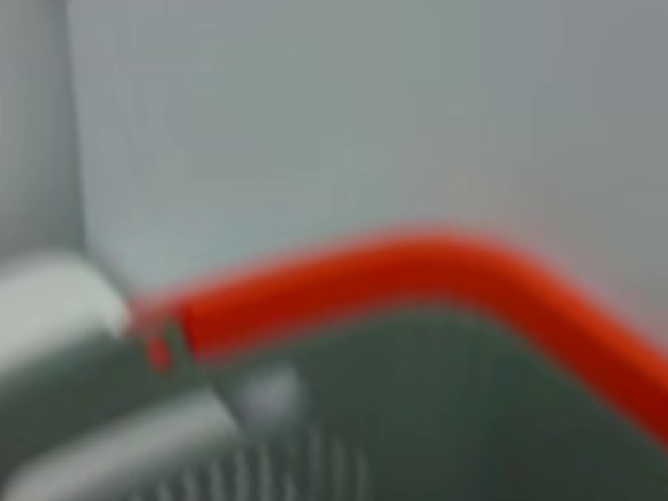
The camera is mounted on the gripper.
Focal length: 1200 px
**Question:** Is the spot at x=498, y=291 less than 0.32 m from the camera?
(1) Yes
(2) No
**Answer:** 2

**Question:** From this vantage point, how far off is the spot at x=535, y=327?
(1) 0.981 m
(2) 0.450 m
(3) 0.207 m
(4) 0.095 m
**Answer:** 2

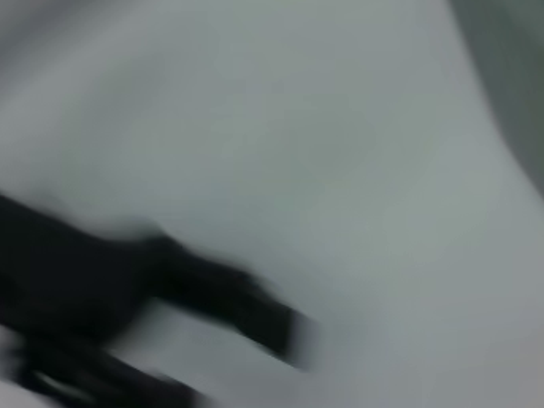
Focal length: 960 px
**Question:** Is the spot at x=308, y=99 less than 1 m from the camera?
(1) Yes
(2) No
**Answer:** 1

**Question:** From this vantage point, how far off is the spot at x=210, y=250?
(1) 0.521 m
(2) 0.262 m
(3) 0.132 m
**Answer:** 1

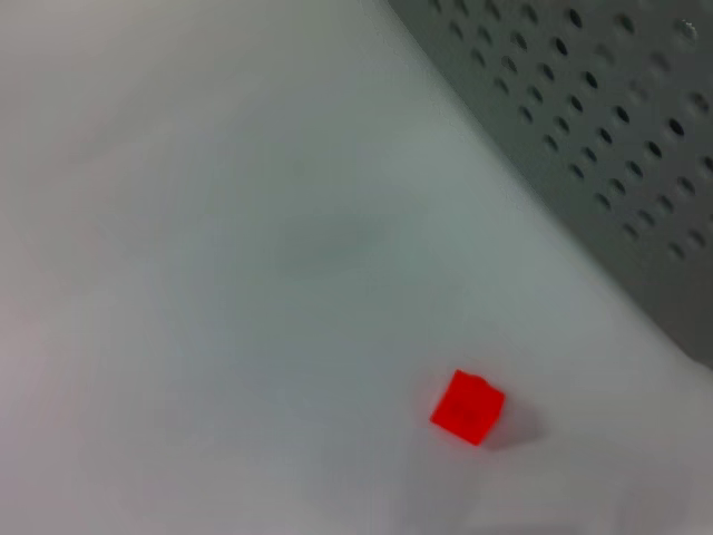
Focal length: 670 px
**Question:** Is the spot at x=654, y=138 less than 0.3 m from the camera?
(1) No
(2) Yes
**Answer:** 2

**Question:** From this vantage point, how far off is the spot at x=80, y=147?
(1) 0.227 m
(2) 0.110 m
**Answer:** 1

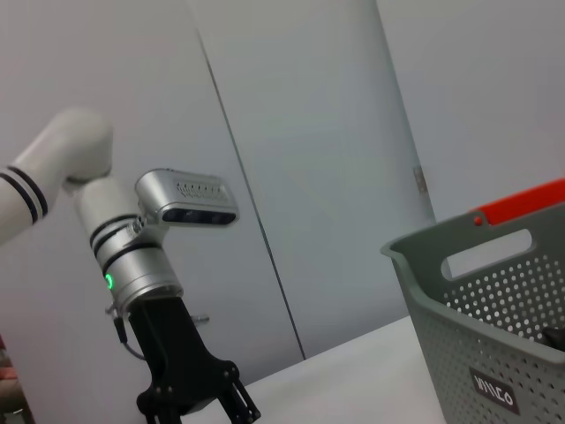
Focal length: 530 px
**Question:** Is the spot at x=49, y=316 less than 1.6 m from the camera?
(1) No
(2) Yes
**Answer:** 2

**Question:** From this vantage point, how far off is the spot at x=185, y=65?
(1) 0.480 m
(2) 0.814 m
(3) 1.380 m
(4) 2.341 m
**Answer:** 2

